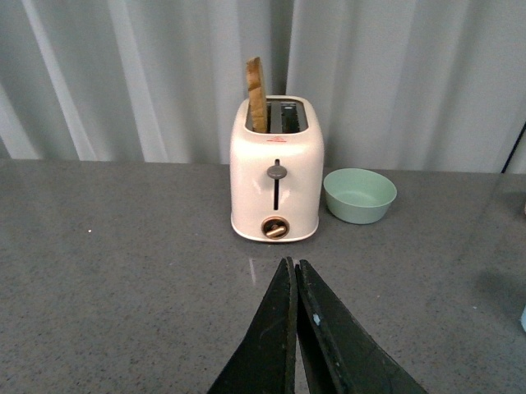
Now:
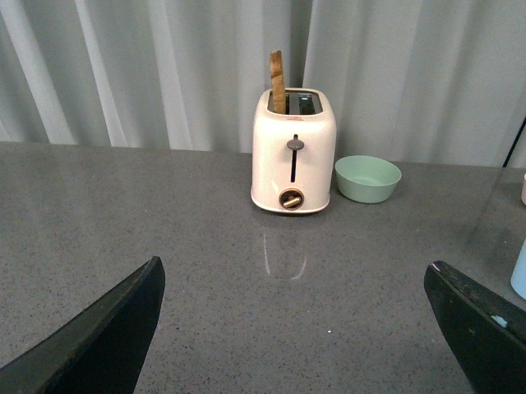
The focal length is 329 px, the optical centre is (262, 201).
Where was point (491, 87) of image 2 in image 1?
[492, 89]
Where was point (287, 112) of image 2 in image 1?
[268, 127]
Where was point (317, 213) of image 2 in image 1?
[305, 239]
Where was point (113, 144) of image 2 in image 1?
[80, 158]
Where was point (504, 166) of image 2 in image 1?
[503, 171]
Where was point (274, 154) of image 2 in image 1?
[254, 180]
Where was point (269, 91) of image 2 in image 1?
[248, 103]
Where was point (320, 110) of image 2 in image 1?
[305, 125]
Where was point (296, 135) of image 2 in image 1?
[277, 159]
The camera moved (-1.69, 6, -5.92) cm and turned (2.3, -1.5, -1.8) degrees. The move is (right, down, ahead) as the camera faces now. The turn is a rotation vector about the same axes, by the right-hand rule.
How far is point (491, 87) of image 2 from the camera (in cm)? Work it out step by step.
In image 1: (492, 89)
Lens distortion: small
Without the rotation = (492, 89) rotated by (-2.3, 1.5, 1.8) degrees = (505, 109)
Shift in y = 109 - 87 = 22 px
Pixels from centre = 109 - 201 = -92 px
Depth = (focal length * move down - pixels from centre * move ahead) / shift = (329 * 6 - (-92) * (-5.92)) / 22 = (1974 - 544.64) / 22 = 1429.36 / 22 = 65.0 cm
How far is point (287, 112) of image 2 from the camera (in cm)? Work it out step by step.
In image 1: (268, 127)
Lens distortion: small
Without the rotation = (268, 127) rotated by (-2.3, 1.5, 1.8) degrees = (279, 141)
Shift in y = 141 - 112 = 29 px
Pixels from centre = 141 - 201 = -60 px
Depth = (focal length * move down - pixels from centre * move ahead) / shift = (329 * 6 - (-60) * (-5.92)) / 29 = (1974 - 355.2) / 29 = 1618.8 / 29 = 55.8 cm
